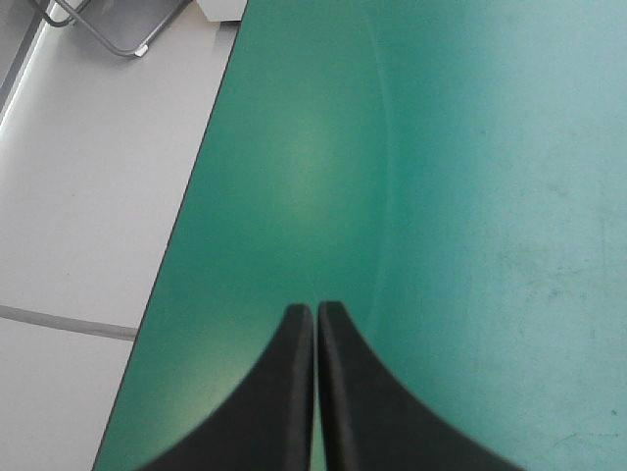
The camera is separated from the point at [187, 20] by 89.2 cm.
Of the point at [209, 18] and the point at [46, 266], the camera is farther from the point at [209, 18].
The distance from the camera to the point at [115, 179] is 77.5 cm.
